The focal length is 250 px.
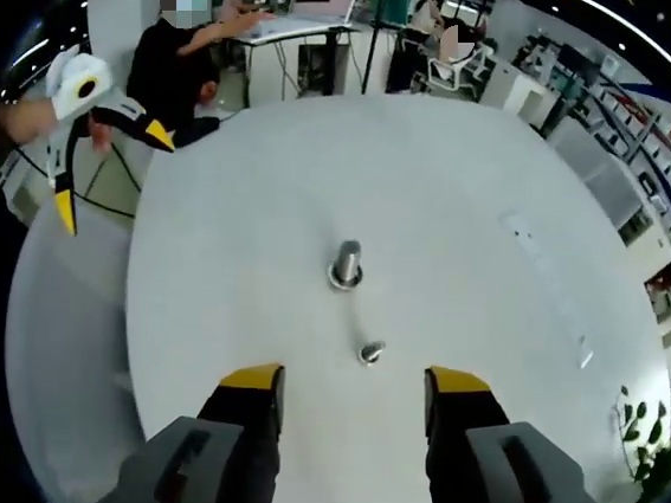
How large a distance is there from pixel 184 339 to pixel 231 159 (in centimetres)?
29.6

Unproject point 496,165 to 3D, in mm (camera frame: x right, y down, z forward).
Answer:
(346, -192, 442)

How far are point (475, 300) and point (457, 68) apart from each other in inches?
82.47

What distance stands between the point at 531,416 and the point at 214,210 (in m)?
0.503

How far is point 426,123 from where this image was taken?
497 millimetres

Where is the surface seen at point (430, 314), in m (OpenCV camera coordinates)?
(0.105, 0.069, 0.259)

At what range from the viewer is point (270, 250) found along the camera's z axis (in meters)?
0.291

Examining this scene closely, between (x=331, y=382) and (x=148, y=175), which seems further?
(x=148, y=175)

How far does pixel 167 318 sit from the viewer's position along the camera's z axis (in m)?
0.234

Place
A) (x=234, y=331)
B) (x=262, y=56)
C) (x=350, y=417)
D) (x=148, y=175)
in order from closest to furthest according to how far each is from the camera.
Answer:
1. (x=350, y=417)
2. (x=234, y=331)
3. (x=148, y=175)
4. (x=262, y=56)

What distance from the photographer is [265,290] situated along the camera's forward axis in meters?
0.264

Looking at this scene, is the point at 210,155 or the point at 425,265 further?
the point at 210,155

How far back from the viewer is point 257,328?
0.788 feet

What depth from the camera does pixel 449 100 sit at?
2.038 feet

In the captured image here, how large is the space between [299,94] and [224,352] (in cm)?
263.4

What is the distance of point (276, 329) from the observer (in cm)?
24.1

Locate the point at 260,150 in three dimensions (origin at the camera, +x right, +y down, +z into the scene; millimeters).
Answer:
(-128, -173, 395)

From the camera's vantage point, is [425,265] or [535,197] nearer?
[425,265]

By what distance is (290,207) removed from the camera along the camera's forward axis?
32.8 cm

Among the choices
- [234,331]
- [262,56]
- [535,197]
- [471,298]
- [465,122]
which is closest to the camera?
[234,331]

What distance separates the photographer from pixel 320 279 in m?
0.275

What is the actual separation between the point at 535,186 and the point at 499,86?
2.679 m

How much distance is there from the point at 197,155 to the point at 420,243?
408mm
